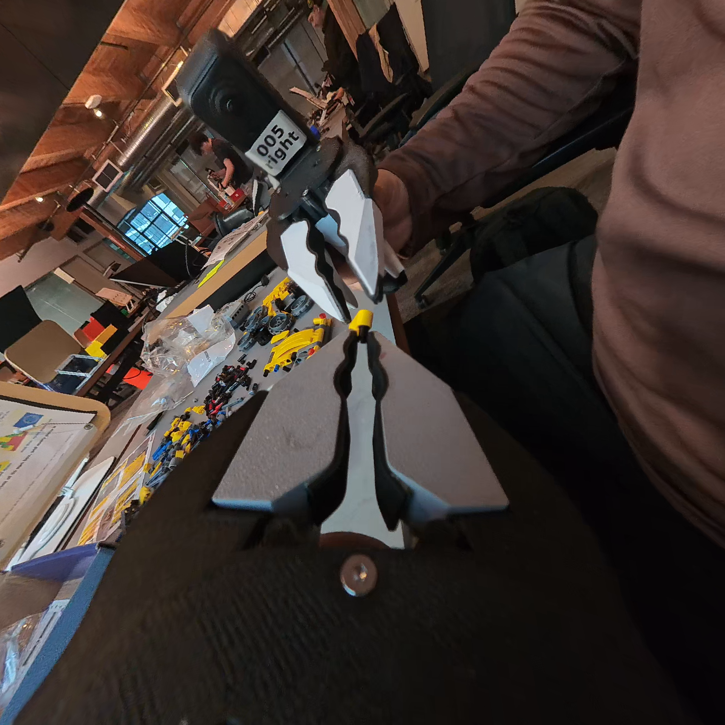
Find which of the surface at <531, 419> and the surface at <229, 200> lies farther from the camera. The surface at <229, 200>
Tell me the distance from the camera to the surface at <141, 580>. 52 mm
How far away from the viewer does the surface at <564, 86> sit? 256 mm
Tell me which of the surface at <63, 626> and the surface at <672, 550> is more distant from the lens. The surface at <63, 626>
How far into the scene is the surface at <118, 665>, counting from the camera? 41 mm
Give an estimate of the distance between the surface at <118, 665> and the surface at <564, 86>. 403 mm
